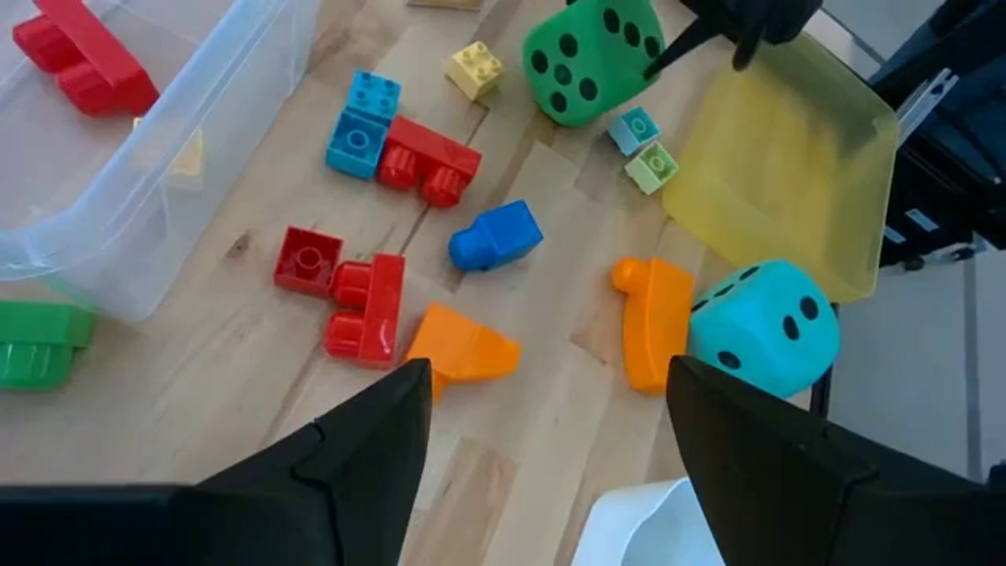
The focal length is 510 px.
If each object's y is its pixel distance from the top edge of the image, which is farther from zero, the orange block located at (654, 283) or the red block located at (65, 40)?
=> the orange block
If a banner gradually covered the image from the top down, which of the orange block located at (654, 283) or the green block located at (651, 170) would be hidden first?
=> the green block
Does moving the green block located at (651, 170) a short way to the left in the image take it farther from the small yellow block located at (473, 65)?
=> no
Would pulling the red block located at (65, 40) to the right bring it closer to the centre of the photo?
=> yes
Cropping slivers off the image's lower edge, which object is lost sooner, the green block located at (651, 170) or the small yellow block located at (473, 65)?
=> the green block
